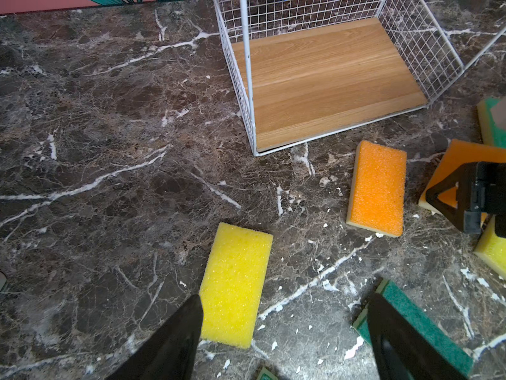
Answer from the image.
Q1. Starting from the middle of the photo, should the arm slide right or left to avoid the orange sponge at (463, 152)?
A1. Left

Q2. From the camera's view, does putting your hand on the left side of the yellow rectangular foam sponge at (235, 271) and pushing move the yellow rectangular foam sponge at (235, 271) toward the orange sponge at (463, 152)?
A2. Yes

